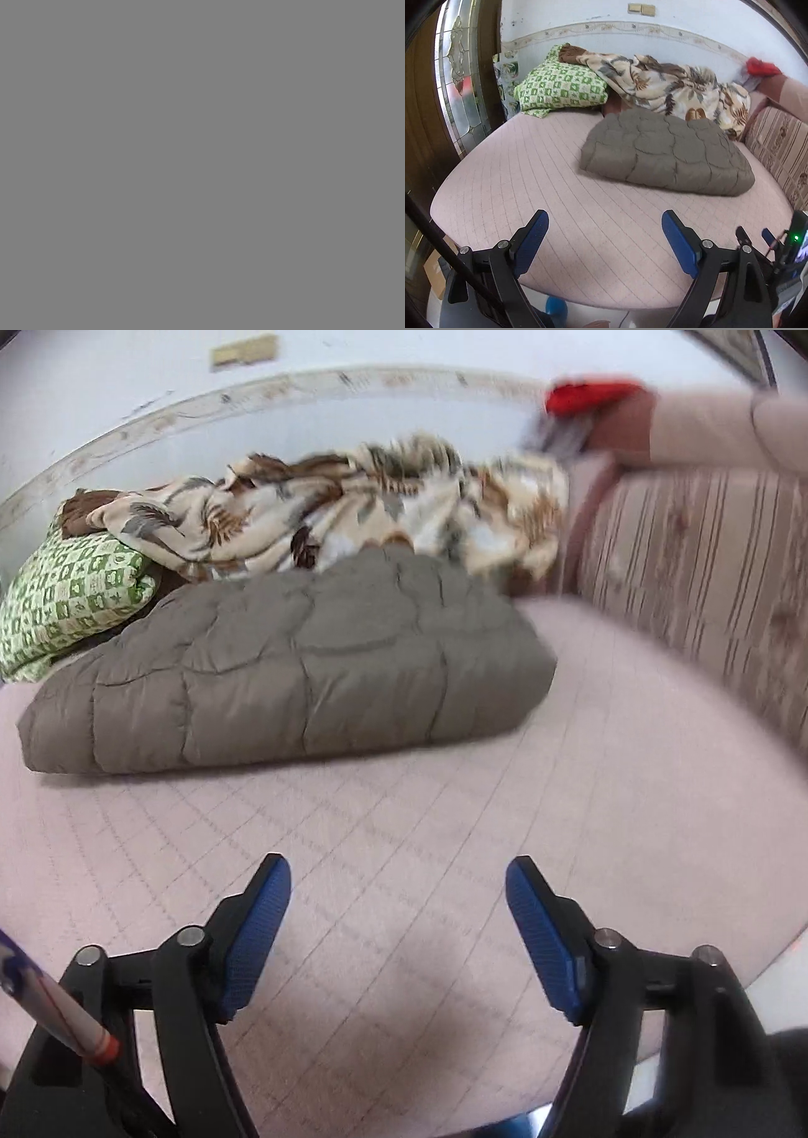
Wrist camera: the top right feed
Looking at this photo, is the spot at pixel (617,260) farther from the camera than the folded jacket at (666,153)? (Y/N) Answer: N
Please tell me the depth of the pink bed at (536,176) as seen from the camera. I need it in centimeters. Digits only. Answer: 39.0
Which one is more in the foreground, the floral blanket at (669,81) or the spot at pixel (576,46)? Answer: floral blanket at (669,81)
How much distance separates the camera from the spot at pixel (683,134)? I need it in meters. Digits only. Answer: 0.399
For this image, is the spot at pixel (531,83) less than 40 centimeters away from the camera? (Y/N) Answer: N
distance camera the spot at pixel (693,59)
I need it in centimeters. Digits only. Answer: 69.2
